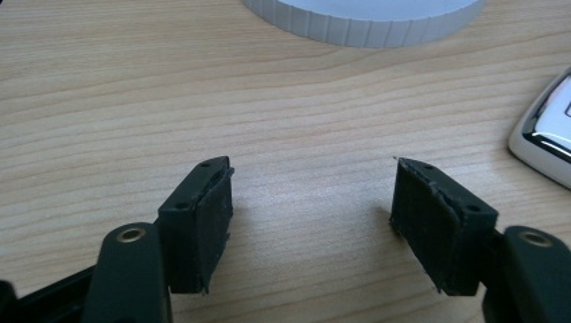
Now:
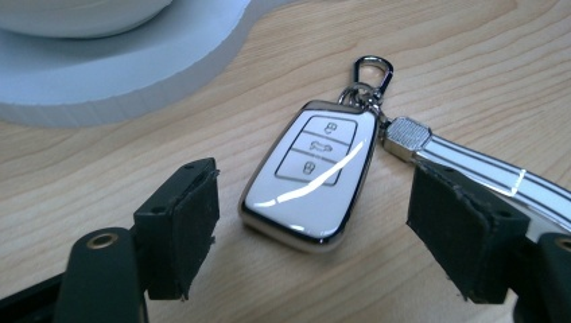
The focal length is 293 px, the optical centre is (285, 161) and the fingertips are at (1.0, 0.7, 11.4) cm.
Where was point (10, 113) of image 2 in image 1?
[295, 21]
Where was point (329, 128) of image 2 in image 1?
out of view
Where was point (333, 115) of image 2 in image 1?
out of view
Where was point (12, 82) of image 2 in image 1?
out of view
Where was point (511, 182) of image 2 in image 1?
out of view
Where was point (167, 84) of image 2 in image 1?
[433, 21]
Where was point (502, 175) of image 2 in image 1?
out of view
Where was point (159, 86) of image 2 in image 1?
[427, 22]
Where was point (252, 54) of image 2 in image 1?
[494, 17]
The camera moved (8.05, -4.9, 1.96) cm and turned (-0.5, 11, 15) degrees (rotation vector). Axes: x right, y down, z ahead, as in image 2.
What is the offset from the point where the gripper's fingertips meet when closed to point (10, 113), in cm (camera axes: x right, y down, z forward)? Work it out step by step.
Match in image 1: (295, 21)
Lens distortion: small
With the camera's turn undone = (295, 21) rotated by (0.5, -11, -15) degrees = (201, 24)
Parallax in x = 201 − 10 = 191 px
Pixels from centre = 201 − 285 = -84 px
Depth = (focal length × move right − pixels from centre × move ahead) / parallax = (293 × 8.05 − (-84) × 1.96) / 191 = (2358.65 − (-164.64)) / 191 = 2523.29 / 191 = 13.2 cm
Right of the camera = (x − centre x) × depth / focal length = (10 − 285) × 13.2 / 293 = -12.4 cm
Down from the camera = (y − centre y) × depth / focal length = (113 − 161) × 13.2 / 293 = -2.2 cm
From the fingertips = (right, down, depth) − fingertips = (-12.4, -2.2, 13.2) − (1.0, 0.7, 11.4) = (-13.4, -2.9, 1.8) cm
Between the fingers? no
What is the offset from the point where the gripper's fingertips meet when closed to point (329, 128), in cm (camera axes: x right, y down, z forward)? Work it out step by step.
Match in image 1: out of view, so can't triangulate
Depth by eye ≈ 12.2 cm
Right of the camera = (x − centre x) × depth / focal length = (329 − 285) × 12.2 / 293 = 1.8 cm
Down from the camera = (y − centre y) × depth / focal length = (128 − 161) × 12.2 / 293 = -1.4 cm
From the fingertips = (right, down, depth) − fingertips = (1.8, -1.4, 12.2) − (1.0, 0.7, 11.4) = (0.8, -2.1, 0.8) cm
Between the fingers? maybe
